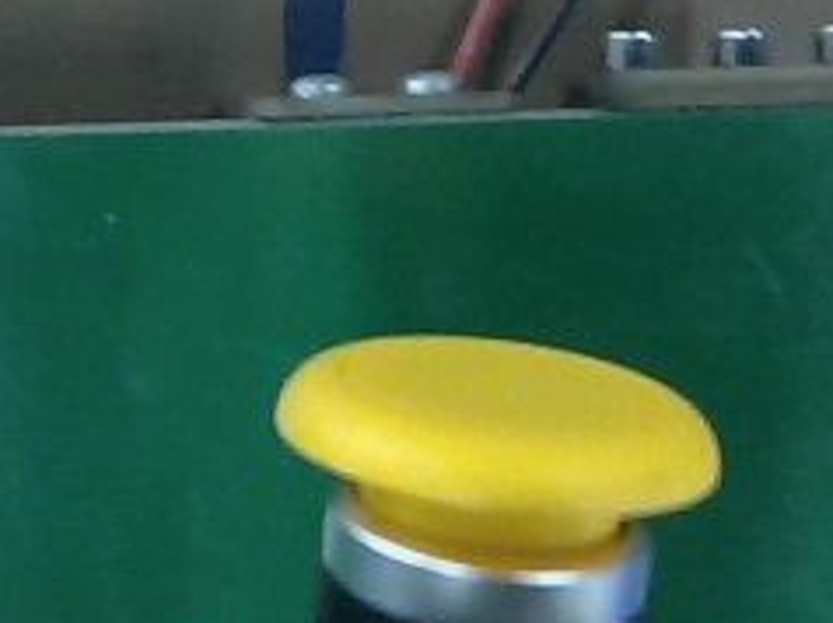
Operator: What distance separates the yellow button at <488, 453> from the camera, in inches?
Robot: 5.9 in
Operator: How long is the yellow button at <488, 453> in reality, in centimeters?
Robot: 4.2 cm
